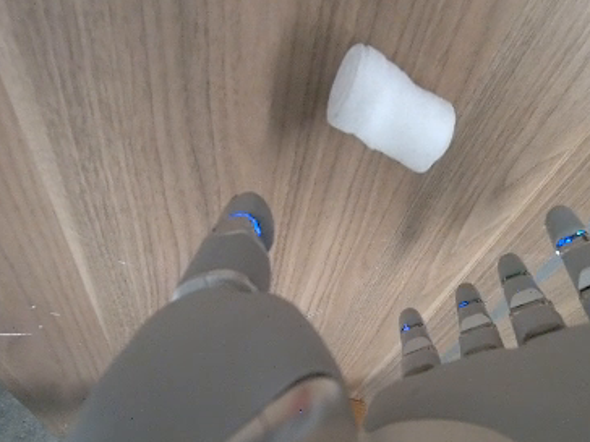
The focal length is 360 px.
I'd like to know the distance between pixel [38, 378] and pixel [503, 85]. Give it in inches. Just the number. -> 19.0
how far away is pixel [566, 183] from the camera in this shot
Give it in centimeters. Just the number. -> 20.9
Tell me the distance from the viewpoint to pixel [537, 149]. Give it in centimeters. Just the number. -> 19.3
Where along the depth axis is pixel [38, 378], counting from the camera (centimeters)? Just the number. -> 42.0
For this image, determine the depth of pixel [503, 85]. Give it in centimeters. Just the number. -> 16.8
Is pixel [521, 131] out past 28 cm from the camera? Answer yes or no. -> no
